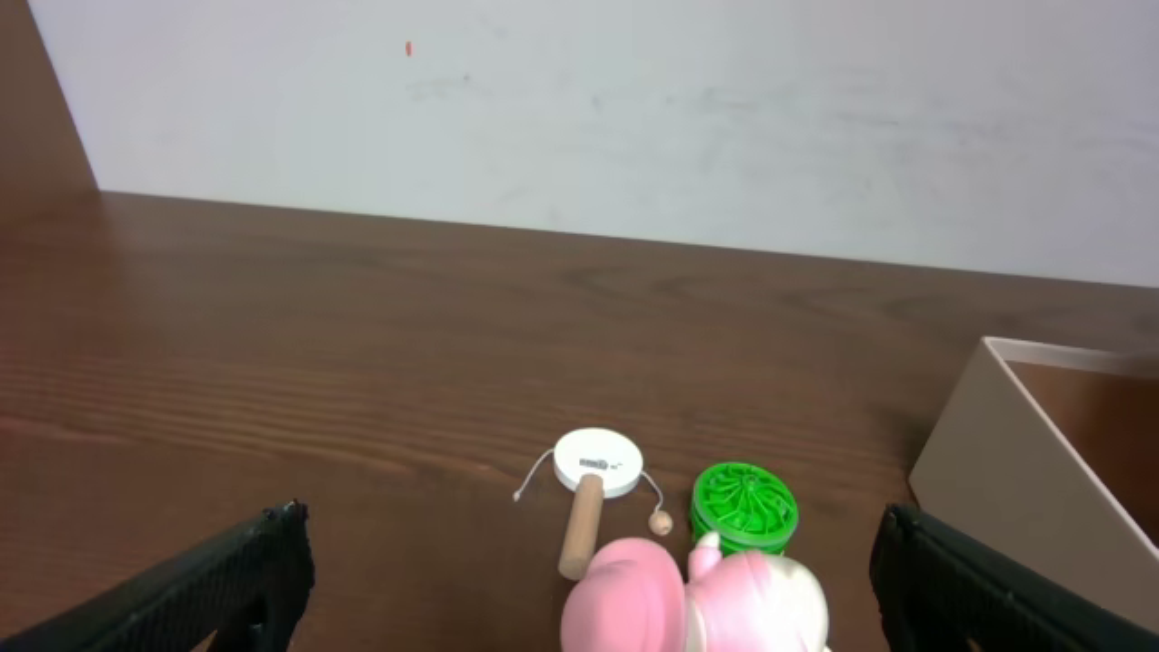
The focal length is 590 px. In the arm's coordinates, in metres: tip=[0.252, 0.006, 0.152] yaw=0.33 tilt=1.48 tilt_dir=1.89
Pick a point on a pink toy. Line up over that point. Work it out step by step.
Pink toy: at (747, 607)
Going straight down, the gripper lands: below the image
Offset right in the image ≈ 0.073 m
Offset up in the image ≈ 0.071 m
Image right, in the arm's axes = (cos(yaw), sin(yaw)) = (cos(0.33), sin(0.33)) = (0.946, 0.324)
Image up, in the arm's axes = (-sin(yaw), cos(yaw)) = (-0.324, 0.946)
Move = offset right × image right + offset up × image up = 0.073 × (0.946, 0.324) + 0.071 × (-0.324, 0.946) = (0.046, 0.091) m
Target = tip + move = (0.252, 0.006) + (0.046, 0.091) = (0.298, 0.097) m
Distance to move = √(0.046² + 0.091²) = 0.102 m
Lined up before moving (within 0.02 m)? 0.102 ≥ 0.02, so no
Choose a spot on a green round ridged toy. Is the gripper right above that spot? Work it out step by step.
Green round ridged toy: at (743, 500)
Going straight down, the gripper lands: below the image
Offset right in the image ≈ 0.091 m
Offset up in the image ≈ 0.139 m
Image right, in the arm's axes = (cos(yaw), sin(yaw)) = (cos(0.33), sin(0.33)) = (0.946, 0.324)
Image up, in the arm's axes = (-sin(yaw), cos(yaw)) = (-0.324, 0.946)
Move = offset right × image right + offset up × image up = 0.091 × (0.946, 0.324) + 0.139 × (-0.324, 0.946) = (0.041, 0.161) m
Target = tip + move = (0.252, 0.006) + (0.041, 0.161) = (0.293, 0.167) m
Distance to move = √(0.041² + 0.161²) = 0.166 m
Lined up (within 0.02 m)? 0.166 ≥ 0.02, so no
